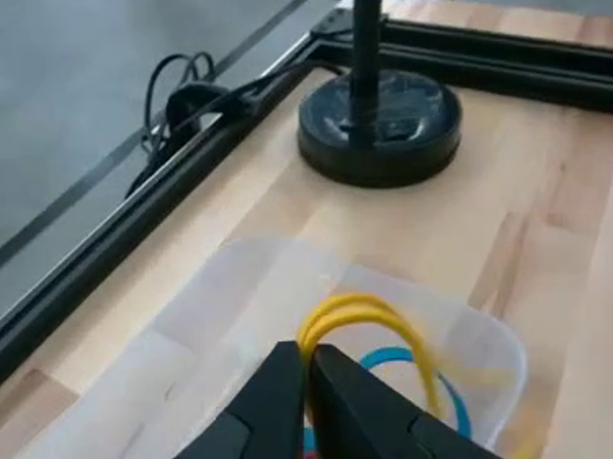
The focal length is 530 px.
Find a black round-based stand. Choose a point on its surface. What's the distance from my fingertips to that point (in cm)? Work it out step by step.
Where the fingertips would meet: pixel (308, 367), depth ≈ 11.0 cm
Black round-based stand: pixel (383, 152), depth ≈ 37.5 cm
Ahead = object depth - fingertip depth = 37.5 - 11.0 = 26.5 cm
Right of the fingertips ≈ 7.7 cm
Down from the fingertips ≈ -10.5 cm
Distance = √(ahead² + right² + down²) = √(26.5² + 7.7² + (-10.5)²) = 29.5 cm
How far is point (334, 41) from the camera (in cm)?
50.8
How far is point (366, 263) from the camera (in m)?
0.34
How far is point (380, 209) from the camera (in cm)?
37.2
